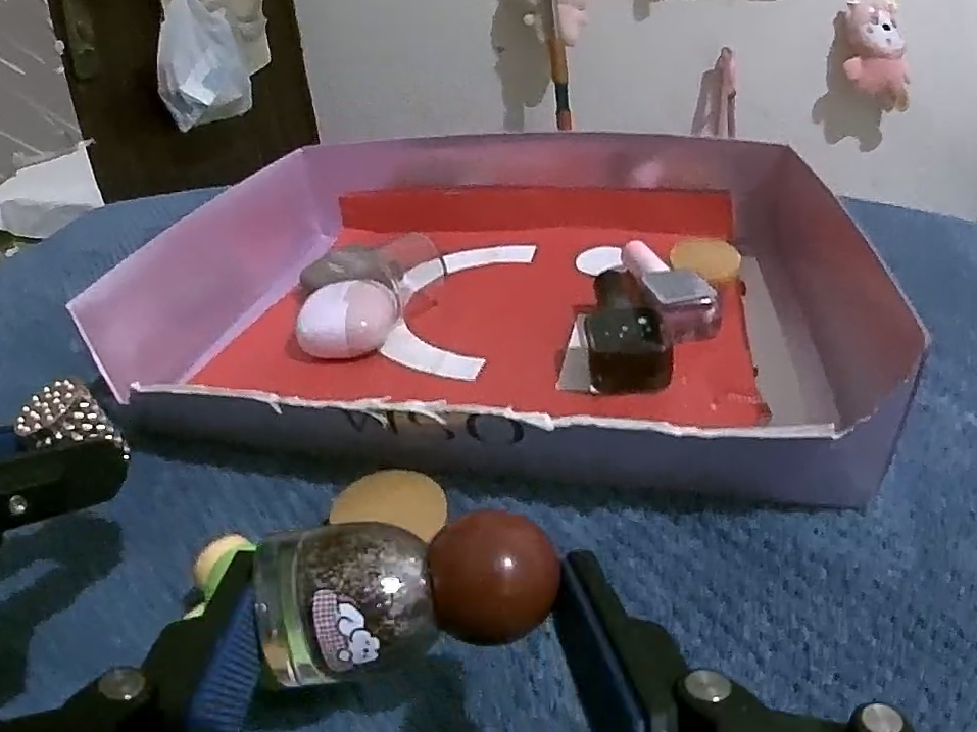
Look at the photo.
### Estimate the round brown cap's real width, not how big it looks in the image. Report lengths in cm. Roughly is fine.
2

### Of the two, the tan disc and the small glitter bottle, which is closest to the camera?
small glitter bottle

